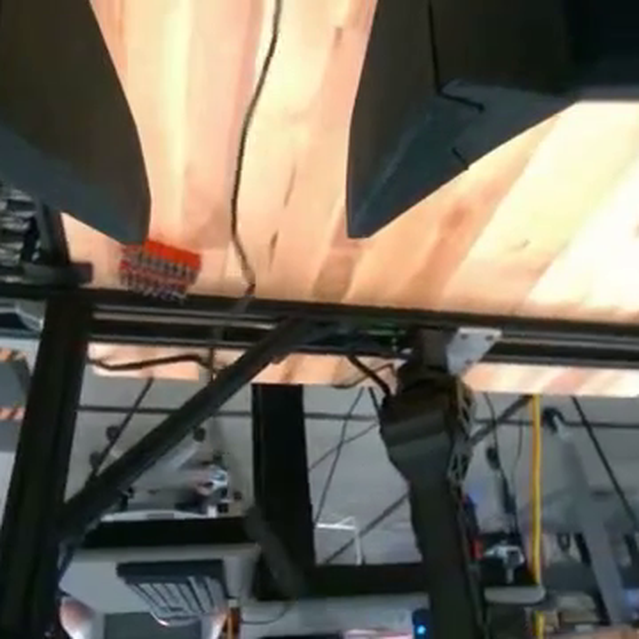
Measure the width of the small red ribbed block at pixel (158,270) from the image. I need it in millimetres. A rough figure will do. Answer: 66
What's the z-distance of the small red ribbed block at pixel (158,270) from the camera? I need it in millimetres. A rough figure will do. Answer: 522
